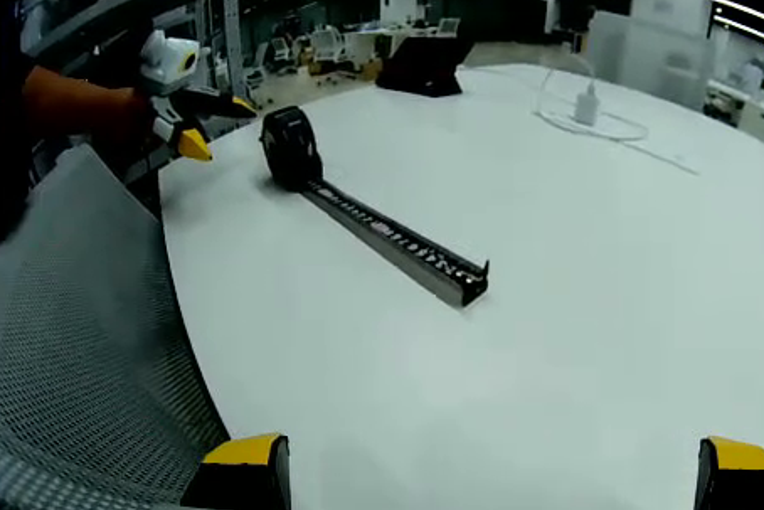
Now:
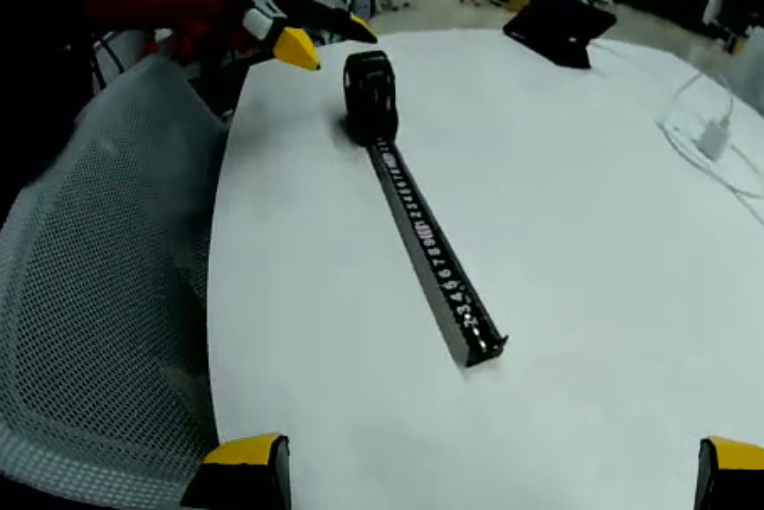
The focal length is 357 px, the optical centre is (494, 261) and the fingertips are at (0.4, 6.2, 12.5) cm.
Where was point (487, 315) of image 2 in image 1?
[462, 259]
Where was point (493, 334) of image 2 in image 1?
[474, 269]
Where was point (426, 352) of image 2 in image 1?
[417, 312]
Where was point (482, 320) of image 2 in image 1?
[460, 265]
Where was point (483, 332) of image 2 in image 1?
[465, 272]
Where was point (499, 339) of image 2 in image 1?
[481, 271]
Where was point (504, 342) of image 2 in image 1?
[485, 272]
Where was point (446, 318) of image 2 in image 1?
[428, 278]
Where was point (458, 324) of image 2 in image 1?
[440, 276]
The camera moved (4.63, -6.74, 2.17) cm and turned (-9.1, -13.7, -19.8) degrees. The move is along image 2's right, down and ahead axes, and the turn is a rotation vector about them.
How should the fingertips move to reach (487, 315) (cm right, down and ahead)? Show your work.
Match in image 1: (462, 259)
Lens distortion: small
Without the rotation = (462, 259) rotated by (9.1, 13.7, 19.8) degrees = (559, 206)
Disparity in y = 206 - 315 = -109 px
Pixels from centre = 206 - 261 = -55 px
Depth = (focal length * move down - pixels from centre * move ahead) / disparity = (357 * (-6.74) - (-55) * 2.17) / (-109) = (-2406.18 - (-119.35)) / (-109) = -2286.83 / (-109) = 21.0 cm
Right of the camera = (x - centre x) * depth / focal length = (487 - 494) * 21.0 / 357 = -0.4 cm
Down from the camera = (y - centre y) * depth / focal length = (315 - 261) * 21.0 / 357 = 3.2 cm
Offset = (right, down, depth) - fingertips = (-0.4, 3.2, 21.0) - (0.4, 6.2, 12.5) = (-0.8, -3.0, 8.5) cm
If I closed now, would that point be between the fingertips? no
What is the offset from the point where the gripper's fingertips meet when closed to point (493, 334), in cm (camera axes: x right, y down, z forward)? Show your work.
Match in image 1: (474, 269)
Lens distortion: small
Without the rotation = (474, 269) rotated by (9.1, 13.7, 19.8) degrees = (567, 220)
Disparity in y = 220 - 334 = -114 px
Pixels from centre = 220 - 261 = -41 px
Depth = (focal length * move down - pixels from centre * move ahead) / disparity = (357 * (-6.74) - (-41) * 2.17) / (-114) = (-2406.18 - (-88.97)) / (-114) = -2317.21 / (-114) = 20.3 cm
Right of the camera = (x - centre x) * depth / focal length = (493 - 494) * 20.3 / 357 = -0.1 cm
Down from the camera = (y - centre y) * depth / focal length = (334 - 261) * 20.3 / 357 = 4.2 cm
Offset = (right, down, depth) - fingertips = (-0.1, 4.2, 20.3) - (0.4, 6.2, 12.5) = (-0.5, -2.0, 7.8) cm
If I closed now, would that point be between the fingertips? no
